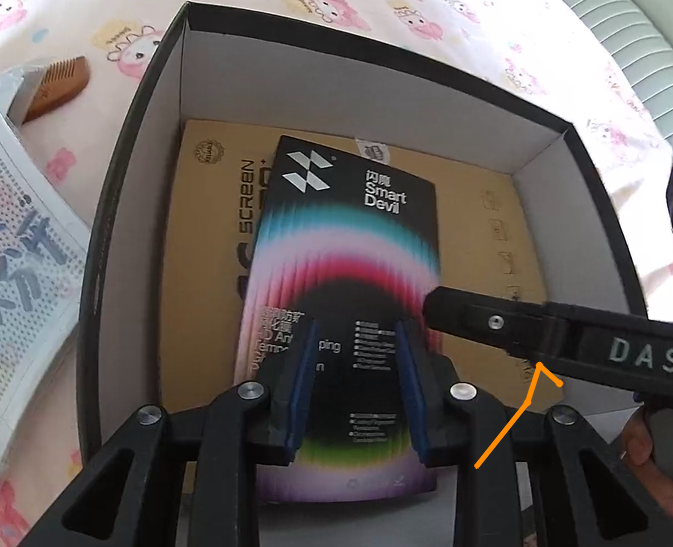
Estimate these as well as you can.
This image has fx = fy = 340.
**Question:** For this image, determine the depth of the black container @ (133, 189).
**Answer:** 10.5 cm

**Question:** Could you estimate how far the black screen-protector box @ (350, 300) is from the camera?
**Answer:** 16.3 cm

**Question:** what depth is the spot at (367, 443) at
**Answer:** 14.2 cm

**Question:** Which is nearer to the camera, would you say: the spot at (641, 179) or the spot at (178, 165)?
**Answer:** The spot at (178, 165)

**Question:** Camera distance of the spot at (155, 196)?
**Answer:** 14.3 cm

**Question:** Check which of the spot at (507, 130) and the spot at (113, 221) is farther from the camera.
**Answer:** The spot at (507, 130)

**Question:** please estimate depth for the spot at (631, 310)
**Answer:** 17.8 cm

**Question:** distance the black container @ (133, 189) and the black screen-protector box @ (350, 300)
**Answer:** 10.7 cm

